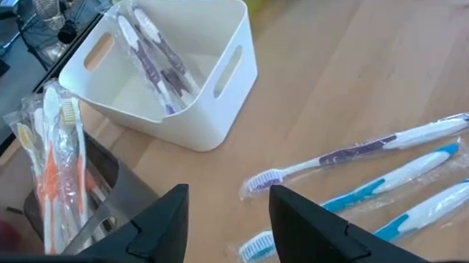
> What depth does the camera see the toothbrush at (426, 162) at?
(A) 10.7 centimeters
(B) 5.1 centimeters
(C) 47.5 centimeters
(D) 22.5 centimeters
(D)
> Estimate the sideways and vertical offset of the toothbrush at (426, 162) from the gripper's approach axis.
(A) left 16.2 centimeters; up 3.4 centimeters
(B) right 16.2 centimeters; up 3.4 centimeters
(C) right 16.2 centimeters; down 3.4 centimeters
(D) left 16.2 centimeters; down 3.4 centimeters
(C)
